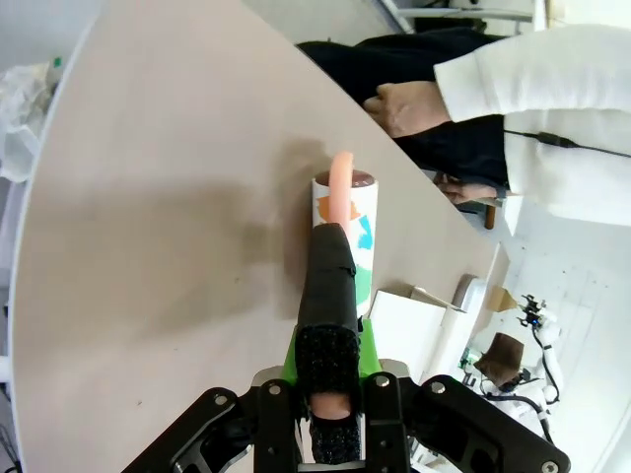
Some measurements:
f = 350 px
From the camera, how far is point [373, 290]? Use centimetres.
About 37.8 centimetres.

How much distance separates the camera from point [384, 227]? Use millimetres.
About 354 millimetres.

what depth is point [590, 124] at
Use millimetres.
About 372 millimetres.

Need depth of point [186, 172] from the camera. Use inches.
About 6.4 inches.

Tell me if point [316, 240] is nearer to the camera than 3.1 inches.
No.

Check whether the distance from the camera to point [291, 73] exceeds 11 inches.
No.

